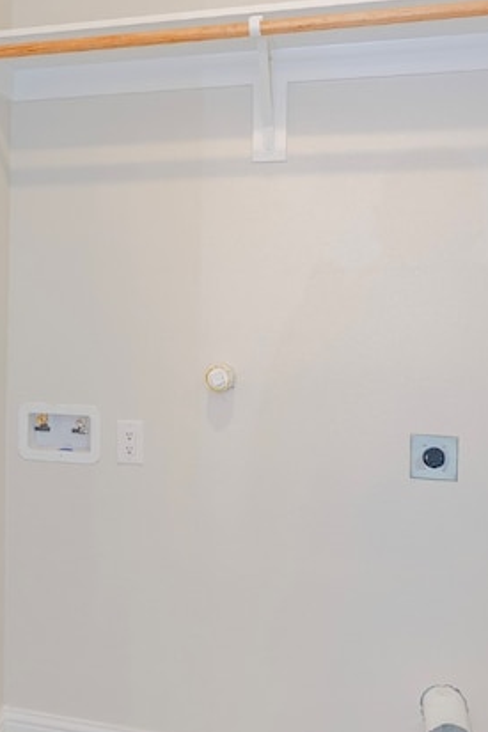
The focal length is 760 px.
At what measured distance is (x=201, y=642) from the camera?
2.15 m

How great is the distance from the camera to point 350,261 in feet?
6.52

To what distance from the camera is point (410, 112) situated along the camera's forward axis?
1.92 meters

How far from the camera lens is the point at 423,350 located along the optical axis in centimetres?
199

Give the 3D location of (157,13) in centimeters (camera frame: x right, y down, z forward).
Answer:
(-24, -98, 202)

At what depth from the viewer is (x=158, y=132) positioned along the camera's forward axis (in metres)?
2.02

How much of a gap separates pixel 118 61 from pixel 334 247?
76 cm

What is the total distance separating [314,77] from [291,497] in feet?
3.57

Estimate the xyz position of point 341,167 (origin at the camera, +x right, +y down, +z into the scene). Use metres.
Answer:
(0.24, -0.51, 1.96)

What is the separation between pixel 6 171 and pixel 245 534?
1208mm

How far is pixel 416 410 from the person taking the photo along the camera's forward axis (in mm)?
2001

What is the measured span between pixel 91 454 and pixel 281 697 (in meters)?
0.81

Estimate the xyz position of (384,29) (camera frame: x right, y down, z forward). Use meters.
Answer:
(0.32, -0.80, 1.79)

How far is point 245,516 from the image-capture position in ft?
6.87

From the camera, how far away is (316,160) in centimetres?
197

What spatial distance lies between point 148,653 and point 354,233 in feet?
4.18

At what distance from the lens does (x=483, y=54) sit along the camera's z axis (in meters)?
1.87

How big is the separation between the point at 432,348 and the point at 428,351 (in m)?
0.01
